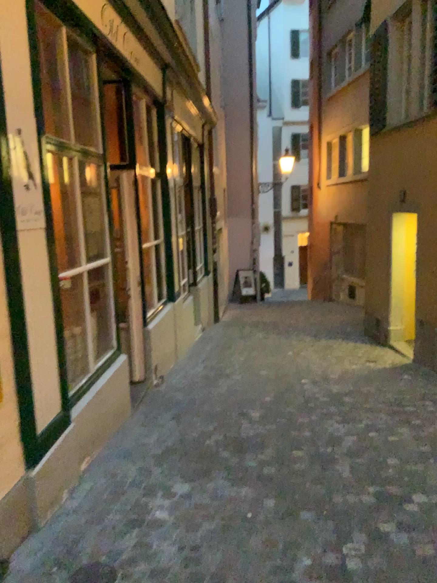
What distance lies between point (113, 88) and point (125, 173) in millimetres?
766

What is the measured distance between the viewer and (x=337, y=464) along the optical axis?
3137 mm

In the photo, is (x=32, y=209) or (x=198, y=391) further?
(x=198, y=391)

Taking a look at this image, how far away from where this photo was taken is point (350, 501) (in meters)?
2.66

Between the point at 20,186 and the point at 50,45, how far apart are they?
870 mm

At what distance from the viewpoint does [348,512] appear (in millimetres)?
2547

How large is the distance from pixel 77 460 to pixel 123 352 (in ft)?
5.80

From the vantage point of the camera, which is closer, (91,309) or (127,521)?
(127,521)

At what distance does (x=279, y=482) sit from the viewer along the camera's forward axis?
2.87 metres

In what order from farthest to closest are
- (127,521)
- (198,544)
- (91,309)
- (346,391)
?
1. (346,391)
2. (91,309)
3. (127,521)
4. (198,544)

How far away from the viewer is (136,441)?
3465 millimetres

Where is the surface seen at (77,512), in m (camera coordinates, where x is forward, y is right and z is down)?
(2.46, -0.71, 1.15)

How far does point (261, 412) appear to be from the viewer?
4.18 meters

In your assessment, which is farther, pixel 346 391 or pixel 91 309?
pixel 346 391

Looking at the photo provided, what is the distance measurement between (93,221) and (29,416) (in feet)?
5.70

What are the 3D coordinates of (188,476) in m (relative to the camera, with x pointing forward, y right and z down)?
(2.92, -0.17, 1.15)

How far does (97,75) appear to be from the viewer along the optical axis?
3725 millimetres

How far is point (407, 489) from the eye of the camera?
2771mm

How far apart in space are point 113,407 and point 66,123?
82.3 inches

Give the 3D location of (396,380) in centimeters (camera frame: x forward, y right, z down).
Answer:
(497, 183, 97)

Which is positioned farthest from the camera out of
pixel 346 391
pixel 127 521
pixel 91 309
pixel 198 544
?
pixel 346 391

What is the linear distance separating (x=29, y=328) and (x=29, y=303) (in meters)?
0.12

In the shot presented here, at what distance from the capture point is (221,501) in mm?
2621
